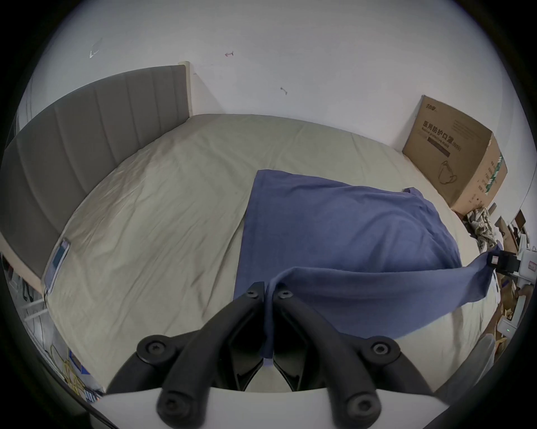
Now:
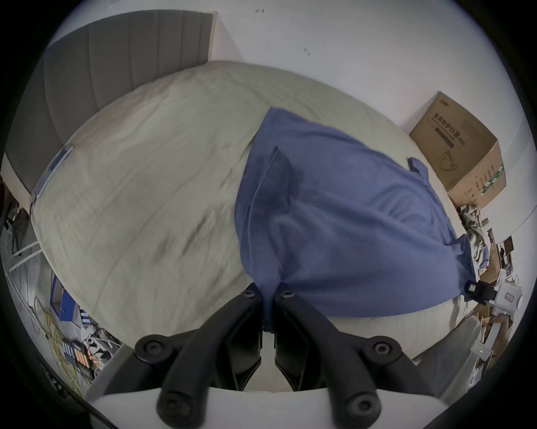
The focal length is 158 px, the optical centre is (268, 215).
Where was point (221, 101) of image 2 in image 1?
[194, 195]
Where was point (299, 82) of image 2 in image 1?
[279, 131]
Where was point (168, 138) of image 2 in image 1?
[147, 261]
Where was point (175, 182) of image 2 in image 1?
[163, 319]
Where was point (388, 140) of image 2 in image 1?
[382, 179]
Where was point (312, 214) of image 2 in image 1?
hidden
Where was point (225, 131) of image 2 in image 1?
[197, 249]
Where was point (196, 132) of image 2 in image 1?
[171, 253]
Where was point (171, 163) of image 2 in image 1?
[155, 296]
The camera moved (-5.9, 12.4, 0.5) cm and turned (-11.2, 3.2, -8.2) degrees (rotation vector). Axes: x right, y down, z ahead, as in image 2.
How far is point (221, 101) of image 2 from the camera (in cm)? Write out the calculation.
Same point in image 1: (194, 195)
Lens distortion: too large to triangulate
Depth ≈ 27.9 cm
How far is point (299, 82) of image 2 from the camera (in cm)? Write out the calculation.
Same point in image 1: (279, 131)
Lens distortion: too large to triangulate
Depth ≈ 53.1 cm
